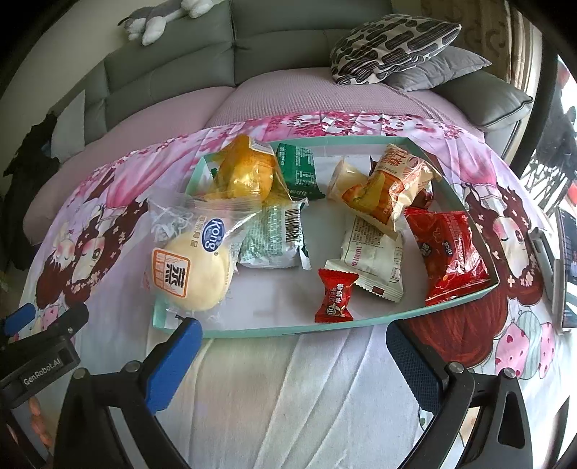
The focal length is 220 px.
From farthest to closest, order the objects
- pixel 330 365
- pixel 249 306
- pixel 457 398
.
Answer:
pixel 249 306
pixel 330 365
pixel 457 398

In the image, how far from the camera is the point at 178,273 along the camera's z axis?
123 millimetres

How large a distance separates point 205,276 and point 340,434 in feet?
0.467

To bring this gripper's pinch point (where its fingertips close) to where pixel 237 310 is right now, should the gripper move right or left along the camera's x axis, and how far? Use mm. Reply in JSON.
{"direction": "left", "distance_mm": 46}

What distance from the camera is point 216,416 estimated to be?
0.417 ft

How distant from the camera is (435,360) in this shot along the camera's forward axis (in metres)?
0.067

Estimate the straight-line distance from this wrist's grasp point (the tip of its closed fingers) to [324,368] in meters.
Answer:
0.052

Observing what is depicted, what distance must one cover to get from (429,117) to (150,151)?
659 mm

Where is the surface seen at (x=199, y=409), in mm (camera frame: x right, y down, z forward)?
(-72, 120, 130)

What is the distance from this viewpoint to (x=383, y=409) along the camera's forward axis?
0.396ft

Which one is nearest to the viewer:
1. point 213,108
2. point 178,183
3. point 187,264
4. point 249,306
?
point 187,264

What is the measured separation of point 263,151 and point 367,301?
153 millimetres

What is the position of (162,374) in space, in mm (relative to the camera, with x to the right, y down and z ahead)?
(-49, 45, 64)

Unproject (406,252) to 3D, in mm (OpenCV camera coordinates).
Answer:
(105, -2, 185)

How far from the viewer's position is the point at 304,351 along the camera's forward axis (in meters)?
0.153

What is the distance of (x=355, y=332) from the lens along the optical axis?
15.6 centimetres

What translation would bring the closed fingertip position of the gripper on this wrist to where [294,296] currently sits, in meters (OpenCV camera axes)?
(0.000, -0.003, 0.048)

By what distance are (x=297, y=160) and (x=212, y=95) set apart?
0.723 m

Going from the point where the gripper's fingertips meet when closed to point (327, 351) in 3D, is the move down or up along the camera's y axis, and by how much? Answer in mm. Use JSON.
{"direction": "down", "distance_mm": 35}

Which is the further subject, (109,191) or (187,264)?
(109,191)

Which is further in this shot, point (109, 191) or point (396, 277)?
point (109, 191)

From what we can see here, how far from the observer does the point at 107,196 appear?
29.8 cm

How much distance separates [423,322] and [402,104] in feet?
1.669

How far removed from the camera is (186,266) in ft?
0.401

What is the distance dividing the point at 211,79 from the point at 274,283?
1.014 metres

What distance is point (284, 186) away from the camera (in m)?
0.187
